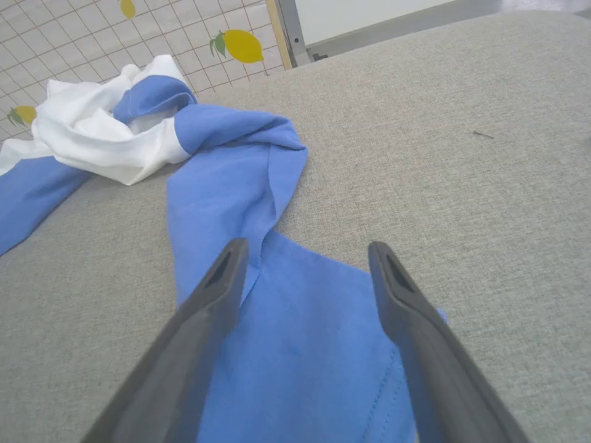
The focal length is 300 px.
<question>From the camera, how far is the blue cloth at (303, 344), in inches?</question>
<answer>~5.8 inches</answer>
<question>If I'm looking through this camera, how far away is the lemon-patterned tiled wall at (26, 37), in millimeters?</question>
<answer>~658 millimeters</answer>
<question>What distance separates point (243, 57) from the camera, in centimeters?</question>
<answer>~76.2 centimeters</answer>
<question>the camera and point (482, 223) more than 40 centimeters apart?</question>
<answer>Nope</answer>
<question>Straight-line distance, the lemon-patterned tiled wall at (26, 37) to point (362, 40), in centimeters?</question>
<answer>~88.5 centimeters</answer>
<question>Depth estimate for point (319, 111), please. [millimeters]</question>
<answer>~256 millimeters</answer>
